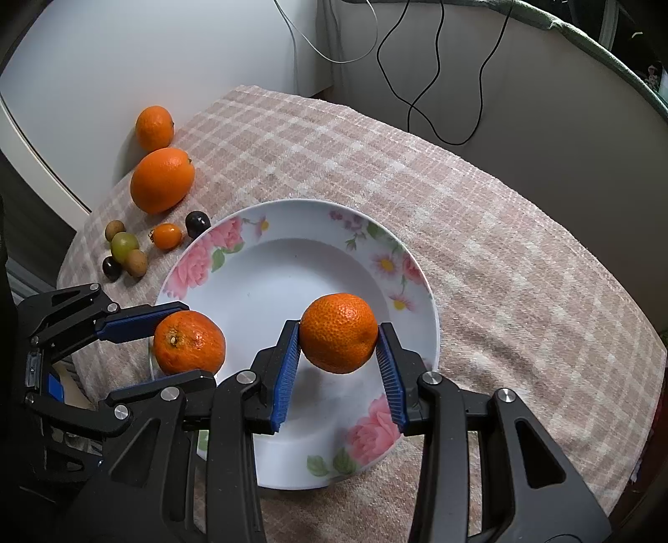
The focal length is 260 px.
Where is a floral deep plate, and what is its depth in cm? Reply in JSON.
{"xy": [254, 272], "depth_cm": 17.6}
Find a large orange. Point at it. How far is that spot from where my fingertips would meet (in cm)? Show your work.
Where the fingertips would meet: at (337, 335), depth ≈ 12.9 cm
Large orange: at (337, 327), depth ≈ 10.4 cm
Ahead = object depth − fingertip depth = 10.4 − 12.9 = -2.5 cm
Right of the fingertips ≈ 0.0 cm
Down from the fingertips ≈ -1.1 cm
Distance = √(ahead² + right² + down²) = √((-2.5)² + 0.0² + (-1.1)²) = 2.7 cm
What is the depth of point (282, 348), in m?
0.095
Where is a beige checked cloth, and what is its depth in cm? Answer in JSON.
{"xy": [537, 319], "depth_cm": 14.8}
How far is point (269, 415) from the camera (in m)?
0.065
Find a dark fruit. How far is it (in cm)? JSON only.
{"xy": [198, 223], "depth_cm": 19.7}
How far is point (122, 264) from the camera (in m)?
0.194
